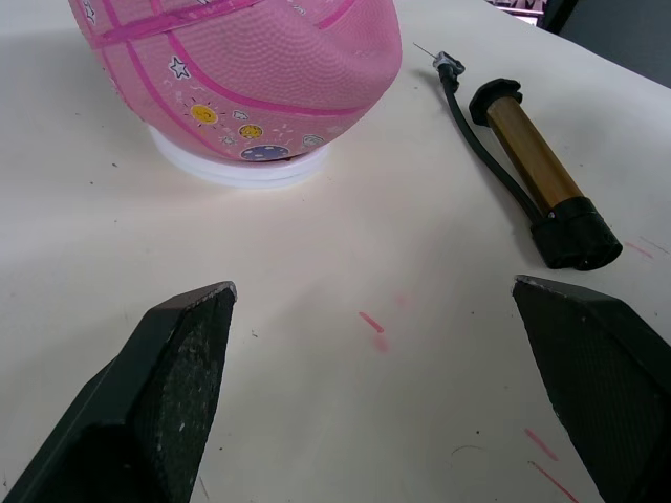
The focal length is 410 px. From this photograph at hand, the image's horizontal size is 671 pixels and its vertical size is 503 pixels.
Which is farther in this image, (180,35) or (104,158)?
(104,158)

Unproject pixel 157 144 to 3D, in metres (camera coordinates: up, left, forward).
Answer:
(0.060, 0.101, 0.231)

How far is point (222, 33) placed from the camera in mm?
143

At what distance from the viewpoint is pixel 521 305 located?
100 millimetres

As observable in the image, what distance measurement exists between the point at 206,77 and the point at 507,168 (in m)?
0.238

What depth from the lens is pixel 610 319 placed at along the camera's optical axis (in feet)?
0.232

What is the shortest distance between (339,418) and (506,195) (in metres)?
0.206

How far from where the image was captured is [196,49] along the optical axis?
0.148 m

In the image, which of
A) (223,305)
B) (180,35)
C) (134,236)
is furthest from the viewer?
(134,236)

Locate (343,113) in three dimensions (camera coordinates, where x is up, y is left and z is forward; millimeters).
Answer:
(66, -3, 198)

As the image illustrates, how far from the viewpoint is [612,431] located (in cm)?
6.7

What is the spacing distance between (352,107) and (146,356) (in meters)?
0.163

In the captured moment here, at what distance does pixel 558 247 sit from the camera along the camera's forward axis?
0.244 metres

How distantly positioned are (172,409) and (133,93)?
155mm

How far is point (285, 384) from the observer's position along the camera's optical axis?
153 millimetres

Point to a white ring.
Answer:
(237,171)

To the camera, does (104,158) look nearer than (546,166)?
Yes

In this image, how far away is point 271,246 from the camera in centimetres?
20.3
